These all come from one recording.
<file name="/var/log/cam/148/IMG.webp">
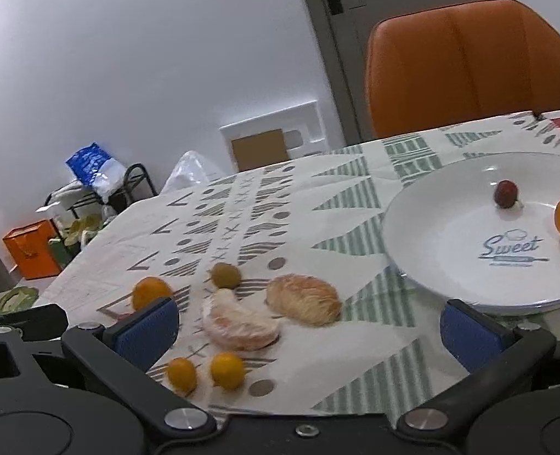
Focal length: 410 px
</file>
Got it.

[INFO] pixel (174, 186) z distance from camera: 1.78 metres
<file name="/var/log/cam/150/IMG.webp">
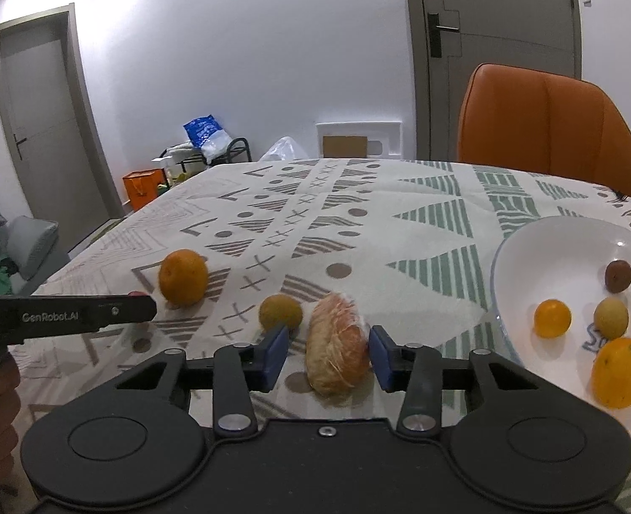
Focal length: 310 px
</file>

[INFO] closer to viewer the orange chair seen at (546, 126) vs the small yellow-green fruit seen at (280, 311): the small yellow-green fruit
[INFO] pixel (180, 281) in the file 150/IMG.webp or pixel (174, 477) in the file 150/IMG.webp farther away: pixel (180, 281) in the file 150/IMG.webp
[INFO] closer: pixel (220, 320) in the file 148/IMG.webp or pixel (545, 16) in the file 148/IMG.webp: pixel (220, 320) in the file 148/IMG.webp
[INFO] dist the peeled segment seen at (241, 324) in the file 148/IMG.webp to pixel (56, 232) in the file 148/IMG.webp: 2.19 metres
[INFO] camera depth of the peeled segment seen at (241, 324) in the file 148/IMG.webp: 0.30 metres
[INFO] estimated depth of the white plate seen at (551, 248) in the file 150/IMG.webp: 0.18 metres
